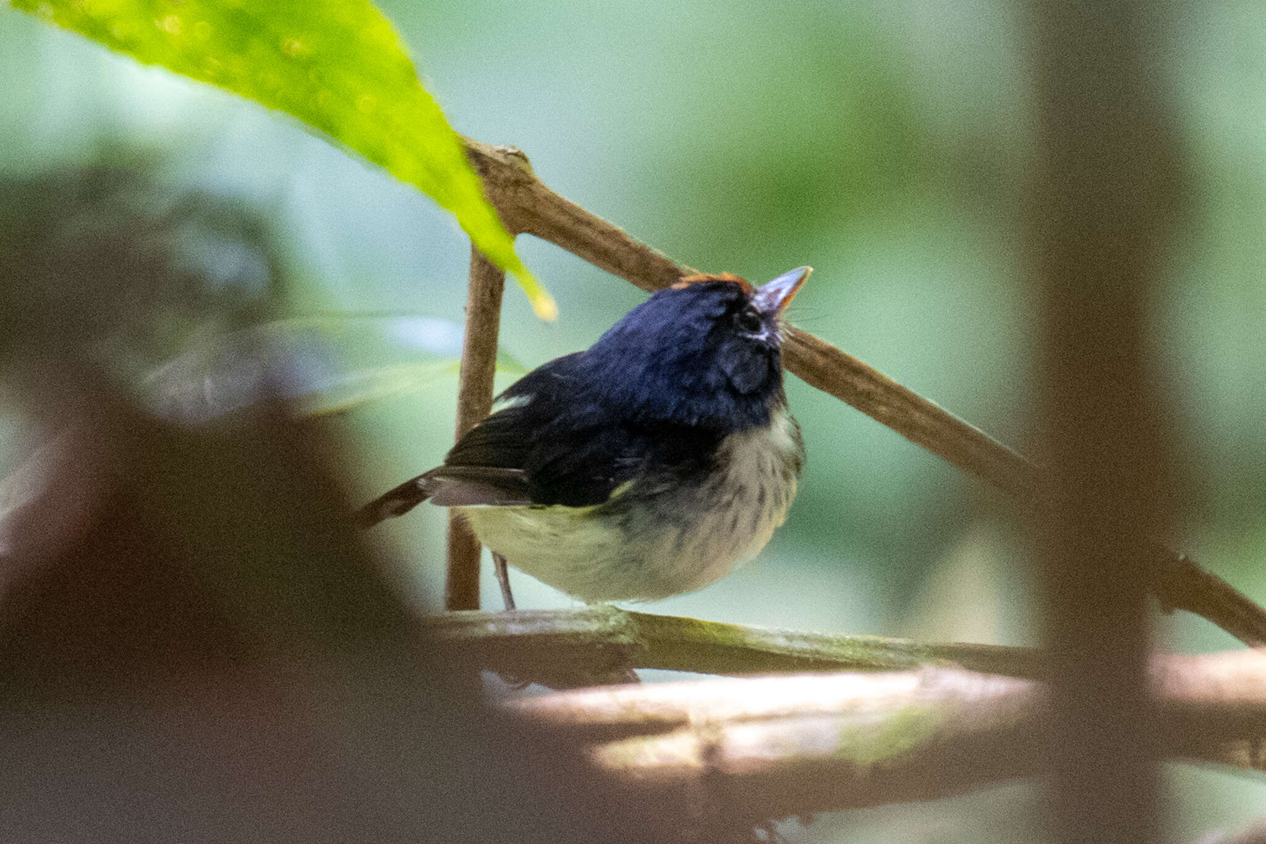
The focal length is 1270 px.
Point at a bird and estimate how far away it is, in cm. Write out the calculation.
Pixel: (635, 449)
Edges: (361, 525), (809, 271)
Apparent span = √((809 - 361)² + (525 - 271)²) = 515 px
Physical span ≈ 9.3 cm
Depth = focal length × physical span / apparent span = 1270 × 9.3 / 515 = 22.9 cm
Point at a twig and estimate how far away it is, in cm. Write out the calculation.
Pixel: (687, 645)
Edges: (428, 630), (1041, 666)
Apparent span = √((1041 - 428)² + (666 - 630)²) = 614 px
Physical span ≈ 9.0 cm
Depth = focal length × physical span / apparent span = 1270 × 9.0 / 614 = 18.6 cm
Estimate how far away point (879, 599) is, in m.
0.22
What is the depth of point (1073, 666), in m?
0.15
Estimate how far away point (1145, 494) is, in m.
0.16
